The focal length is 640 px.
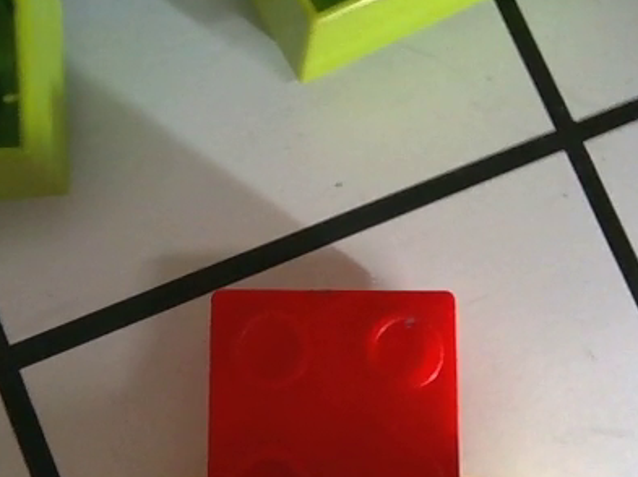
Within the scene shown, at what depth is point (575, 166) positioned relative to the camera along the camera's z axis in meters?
0.112

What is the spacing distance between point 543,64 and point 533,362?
0.052m

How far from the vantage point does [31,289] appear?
0.097 metres

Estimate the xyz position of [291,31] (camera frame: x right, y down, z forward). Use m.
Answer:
(-0.004, -0.031, 0.097)

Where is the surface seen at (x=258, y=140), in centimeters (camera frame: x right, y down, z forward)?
(-1.0, -1.6, 10.6)

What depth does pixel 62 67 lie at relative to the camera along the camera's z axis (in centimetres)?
10.1

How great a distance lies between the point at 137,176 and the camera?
0.334 ft

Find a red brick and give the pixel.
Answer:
(330,425)

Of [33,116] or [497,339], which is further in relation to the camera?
[497,339]

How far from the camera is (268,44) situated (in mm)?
109

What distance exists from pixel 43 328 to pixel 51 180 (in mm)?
23

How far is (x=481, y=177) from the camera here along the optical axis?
10.9 cm

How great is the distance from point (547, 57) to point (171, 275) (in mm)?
75

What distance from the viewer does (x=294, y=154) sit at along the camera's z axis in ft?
0.347

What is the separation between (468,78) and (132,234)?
0.204ft

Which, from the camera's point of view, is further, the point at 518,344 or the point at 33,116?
the point at 518,344

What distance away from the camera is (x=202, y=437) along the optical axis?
9.6 cm
